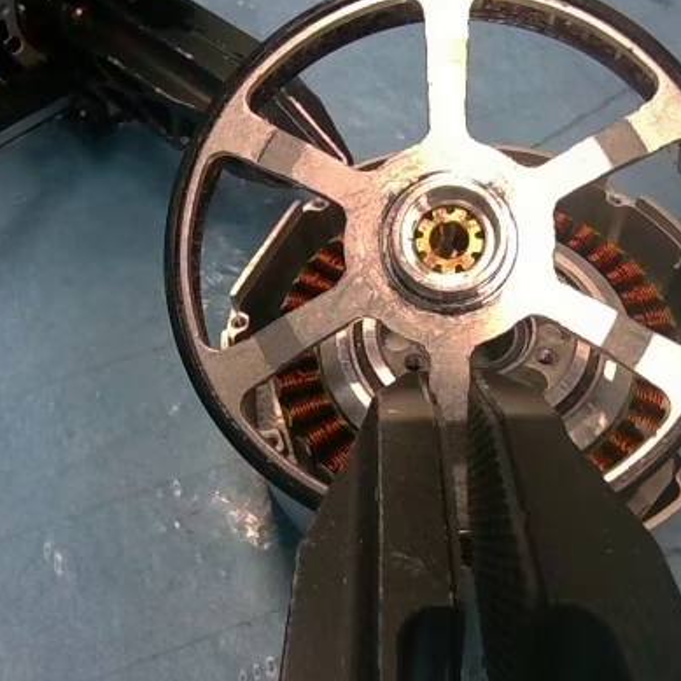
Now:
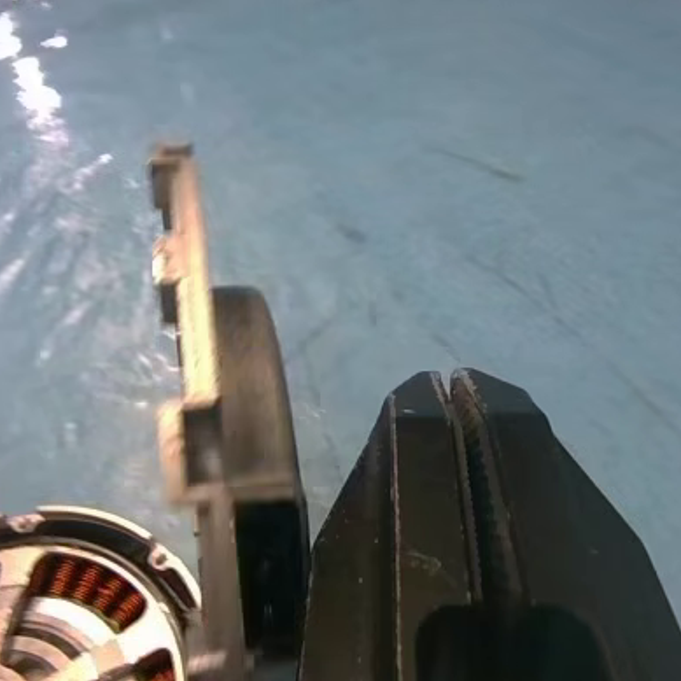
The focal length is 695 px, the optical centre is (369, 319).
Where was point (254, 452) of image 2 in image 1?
on the gripper
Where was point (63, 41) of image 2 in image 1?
out of view
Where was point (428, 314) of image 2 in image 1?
out of view
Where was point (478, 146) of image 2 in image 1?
out of view
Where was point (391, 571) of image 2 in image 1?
on the gripper
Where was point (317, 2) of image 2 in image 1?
out of view
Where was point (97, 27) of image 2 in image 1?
out of view
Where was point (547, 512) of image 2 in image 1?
on the gripper
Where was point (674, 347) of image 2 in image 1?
out of view
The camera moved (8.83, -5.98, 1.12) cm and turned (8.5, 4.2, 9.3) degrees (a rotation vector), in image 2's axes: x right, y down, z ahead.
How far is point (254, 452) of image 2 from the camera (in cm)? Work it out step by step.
Match in image 1: it moves with the camera, so can't triangulate
Depth: about 8.2 cm
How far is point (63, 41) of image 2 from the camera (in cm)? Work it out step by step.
Match in image 1: out of view, so can't triangulate
Depth: about 38.4 cm
